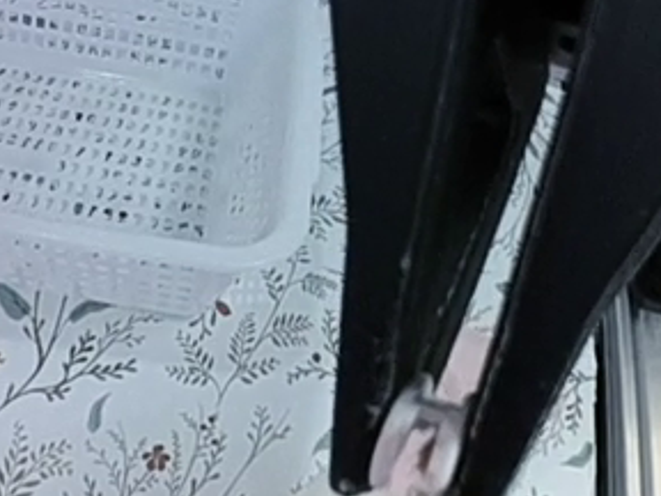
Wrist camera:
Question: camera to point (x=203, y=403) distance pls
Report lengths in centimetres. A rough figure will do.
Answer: 41 cm

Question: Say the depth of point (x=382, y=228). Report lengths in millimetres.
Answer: 84 mm

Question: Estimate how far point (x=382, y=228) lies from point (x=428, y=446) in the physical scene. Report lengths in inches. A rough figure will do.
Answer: 1 in

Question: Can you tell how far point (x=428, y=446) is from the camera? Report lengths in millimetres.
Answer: 95 mm

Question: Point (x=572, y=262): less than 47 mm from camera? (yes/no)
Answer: no

